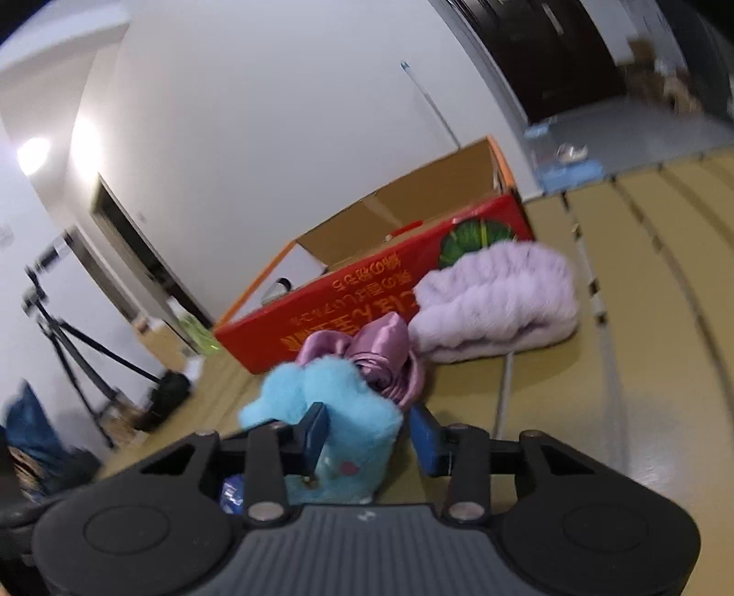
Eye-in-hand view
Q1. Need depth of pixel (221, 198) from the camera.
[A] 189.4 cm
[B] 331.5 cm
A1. [A] 189.4 cm

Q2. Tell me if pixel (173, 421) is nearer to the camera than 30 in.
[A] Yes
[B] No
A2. [A] Yes

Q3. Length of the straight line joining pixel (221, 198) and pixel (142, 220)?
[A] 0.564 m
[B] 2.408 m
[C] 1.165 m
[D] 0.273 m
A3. [C] 1.165 m

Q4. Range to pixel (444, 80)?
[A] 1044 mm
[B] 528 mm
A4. [A] 1044 mm

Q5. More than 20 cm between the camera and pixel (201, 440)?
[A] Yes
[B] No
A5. [B] No

